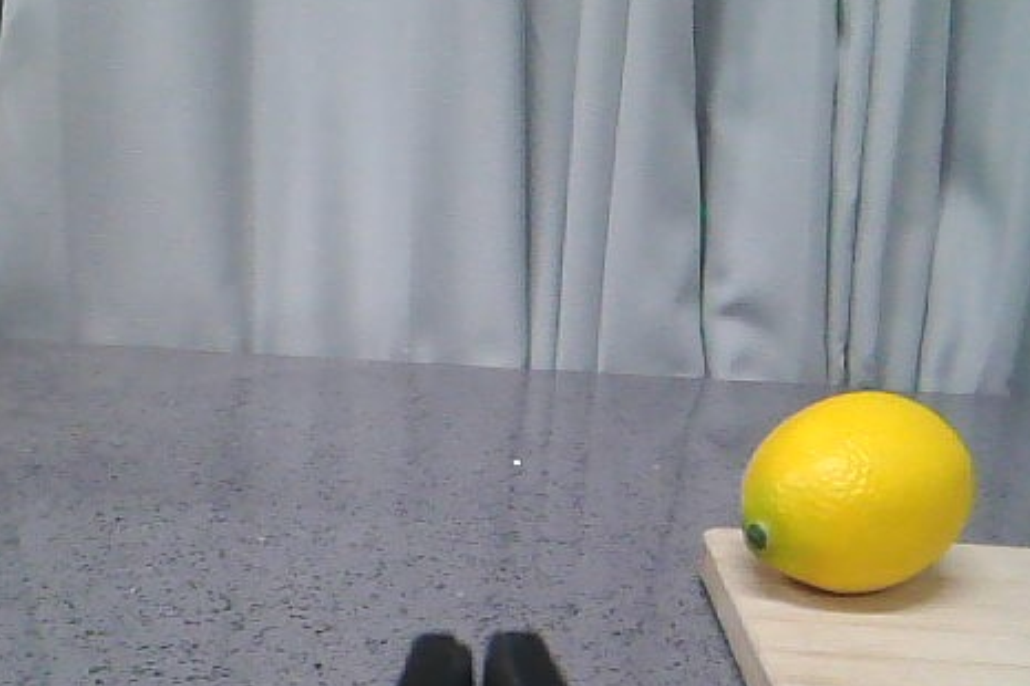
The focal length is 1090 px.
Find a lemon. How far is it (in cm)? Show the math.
Location: (858, 487)
Edges: (743, 493), (975, 493)
Apparent span = 975 - 743 = 232 px
Real span ≈ 7.8 cm
Depth = focal length × real span / apparent span = 1090 × 7.8 / 232 = 36.6 cm
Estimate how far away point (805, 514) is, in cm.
35.2
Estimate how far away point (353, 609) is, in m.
0.388
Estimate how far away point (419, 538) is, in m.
0.452
